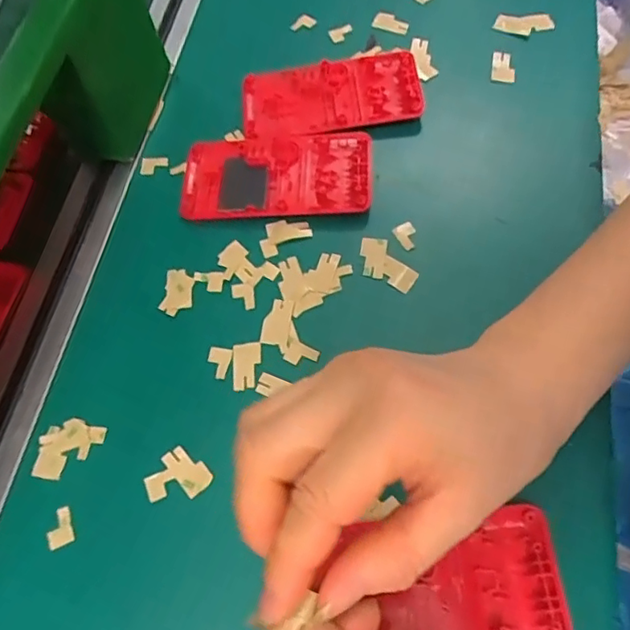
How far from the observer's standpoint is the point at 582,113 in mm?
383

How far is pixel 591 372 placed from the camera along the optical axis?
8.46 inches

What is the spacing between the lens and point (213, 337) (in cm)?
33.0

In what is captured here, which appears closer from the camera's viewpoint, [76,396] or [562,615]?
[562,615]

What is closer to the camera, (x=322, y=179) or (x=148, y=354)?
(x=148, y=354)

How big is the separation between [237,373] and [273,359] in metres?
0.022

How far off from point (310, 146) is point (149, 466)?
22.3 centimetres

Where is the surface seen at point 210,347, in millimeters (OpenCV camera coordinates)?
(-60, 19, 327)

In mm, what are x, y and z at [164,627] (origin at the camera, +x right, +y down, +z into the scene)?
(-73, 151, 275)

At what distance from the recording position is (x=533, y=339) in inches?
8.77

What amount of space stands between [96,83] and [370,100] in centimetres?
17.9

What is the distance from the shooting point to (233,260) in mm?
350

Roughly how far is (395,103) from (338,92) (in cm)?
4.1

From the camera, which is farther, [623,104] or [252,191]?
[623,104]

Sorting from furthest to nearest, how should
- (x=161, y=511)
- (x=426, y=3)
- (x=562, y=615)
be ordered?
(x=426, y=3), (x=161, y=511), (x=562, y=615)

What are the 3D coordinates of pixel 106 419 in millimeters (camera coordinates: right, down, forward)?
(-115, 58, 314)

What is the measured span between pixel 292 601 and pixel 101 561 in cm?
15.9

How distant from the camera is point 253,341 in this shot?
32.6cm

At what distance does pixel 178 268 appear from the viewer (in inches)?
13.89

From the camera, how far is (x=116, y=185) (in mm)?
385

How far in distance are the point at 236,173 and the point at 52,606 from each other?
263mm

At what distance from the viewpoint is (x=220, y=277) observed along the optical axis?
0.348m

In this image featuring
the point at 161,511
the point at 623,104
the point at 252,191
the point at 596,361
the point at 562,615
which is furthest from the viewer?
the point at 623,104
